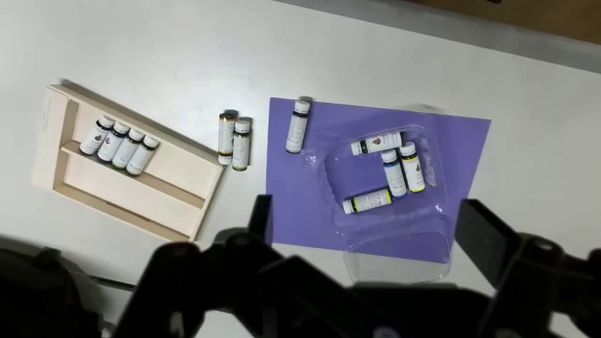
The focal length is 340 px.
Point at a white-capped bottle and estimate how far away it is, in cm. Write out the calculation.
Location: (299, 119)
Opposite edges: (292, 153), (303, 101)
Size in the image = √((303 − 292)² + (153 − 101)²) = 53 px
Real size ≈ 8.4 cm
Distance from the camera = focal length × real size / size in the image = 340 × 8.4 / 53 = 53.9 cm
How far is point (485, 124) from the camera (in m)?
0.514
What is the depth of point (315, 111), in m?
0.524
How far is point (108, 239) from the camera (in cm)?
64.8
